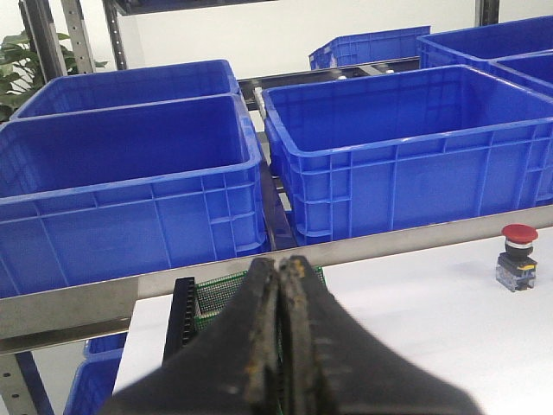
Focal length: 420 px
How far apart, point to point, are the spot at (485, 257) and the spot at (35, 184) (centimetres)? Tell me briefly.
Best guess: 78.4 cm.
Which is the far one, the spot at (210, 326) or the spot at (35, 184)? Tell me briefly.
The spot at (35, 184) sits farther back.
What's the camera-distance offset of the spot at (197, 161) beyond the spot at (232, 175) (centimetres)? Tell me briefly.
By about 30.5 cm.
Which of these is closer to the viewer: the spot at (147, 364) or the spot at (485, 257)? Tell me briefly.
The spot at (147, 364), by the look of it.
